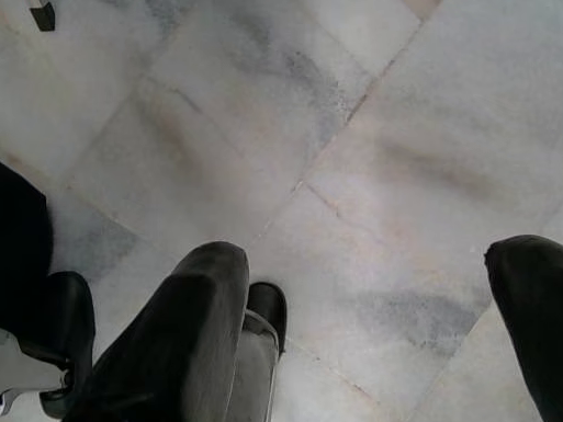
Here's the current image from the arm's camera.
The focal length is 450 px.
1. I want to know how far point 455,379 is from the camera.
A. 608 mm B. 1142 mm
A. 608 mm
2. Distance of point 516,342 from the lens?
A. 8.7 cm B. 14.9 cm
A. 8.7 cm
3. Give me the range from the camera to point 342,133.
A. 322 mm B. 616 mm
B. 616 mm
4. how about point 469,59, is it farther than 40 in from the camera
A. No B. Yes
A. No
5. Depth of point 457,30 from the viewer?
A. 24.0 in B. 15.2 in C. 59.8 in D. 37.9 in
A. 24.0 in
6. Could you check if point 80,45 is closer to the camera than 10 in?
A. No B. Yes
A. No
